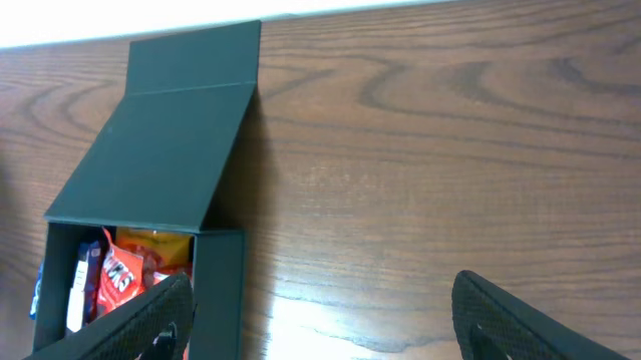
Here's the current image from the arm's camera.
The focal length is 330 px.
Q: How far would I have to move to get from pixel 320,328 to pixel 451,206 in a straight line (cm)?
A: The distance from pixel 320,328 to pixel 451,206 is 17.2 cm.
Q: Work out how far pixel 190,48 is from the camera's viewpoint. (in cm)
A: Pixel 190,48 appears at a camera distance of 40.6 cm.
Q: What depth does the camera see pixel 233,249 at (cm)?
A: Seen from the camera, pixel 233,249 lies at a depth of 33.2 cm.
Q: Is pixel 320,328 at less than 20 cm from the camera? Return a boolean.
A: false
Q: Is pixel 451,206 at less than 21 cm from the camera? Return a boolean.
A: false
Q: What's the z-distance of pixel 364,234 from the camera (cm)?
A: The z-distance from the camera to pixel 364,234 is 31.6 cm.
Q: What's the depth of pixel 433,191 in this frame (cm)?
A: By my estimate, pixel 433,191 is 30.1 cm from the camera.
